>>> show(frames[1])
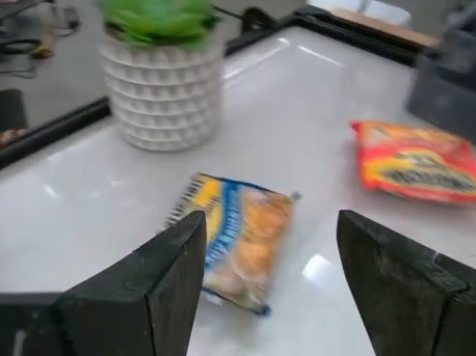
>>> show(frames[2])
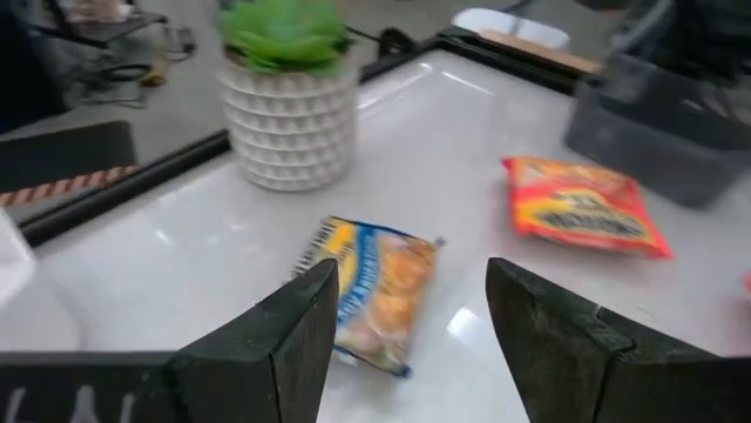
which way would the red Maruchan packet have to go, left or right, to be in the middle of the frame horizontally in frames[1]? left
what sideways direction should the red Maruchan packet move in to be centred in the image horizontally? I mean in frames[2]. left
